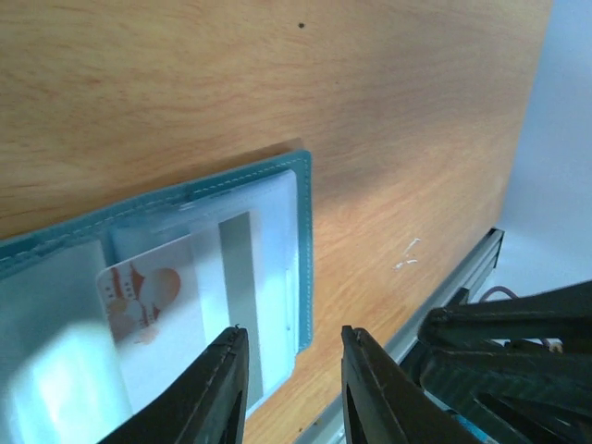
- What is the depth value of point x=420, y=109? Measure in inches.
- 9.3 in
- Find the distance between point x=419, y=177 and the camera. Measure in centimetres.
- 26.5 cm
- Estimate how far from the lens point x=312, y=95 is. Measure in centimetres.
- 15.0 cm
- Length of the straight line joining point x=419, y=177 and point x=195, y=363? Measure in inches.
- 9.1 in
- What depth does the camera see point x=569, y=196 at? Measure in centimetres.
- 54.9 cm
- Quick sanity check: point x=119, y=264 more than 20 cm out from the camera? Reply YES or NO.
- NO
